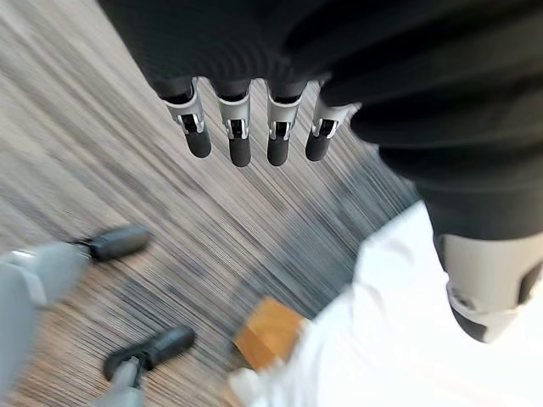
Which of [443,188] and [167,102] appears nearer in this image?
[443,188]

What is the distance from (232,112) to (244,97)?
0.49 inches

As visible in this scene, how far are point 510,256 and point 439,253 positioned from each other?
0.061 ft

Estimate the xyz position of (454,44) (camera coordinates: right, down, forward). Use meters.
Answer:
(0.029, -0.029, 0.044)

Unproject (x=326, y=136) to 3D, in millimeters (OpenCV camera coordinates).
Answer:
(30, -51, 163)

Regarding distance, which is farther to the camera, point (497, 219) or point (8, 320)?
point (8, 320)

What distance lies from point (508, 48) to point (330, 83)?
3.5 cm

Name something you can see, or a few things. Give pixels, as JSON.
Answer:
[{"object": "wooden bed leg", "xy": [266, 331]}]

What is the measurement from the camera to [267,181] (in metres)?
0.67

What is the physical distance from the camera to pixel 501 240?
0.06 m

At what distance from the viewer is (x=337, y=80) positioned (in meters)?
0.07

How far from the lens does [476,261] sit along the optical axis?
0.236 feet

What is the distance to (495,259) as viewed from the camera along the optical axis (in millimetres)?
68

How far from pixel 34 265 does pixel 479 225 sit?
1.220 feet

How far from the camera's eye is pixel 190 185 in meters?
0.60

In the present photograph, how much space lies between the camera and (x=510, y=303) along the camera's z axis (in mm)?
76

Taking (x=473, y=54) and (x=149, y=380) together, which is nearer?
(x=473, y=54)

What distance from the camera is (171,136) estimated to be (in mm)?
593
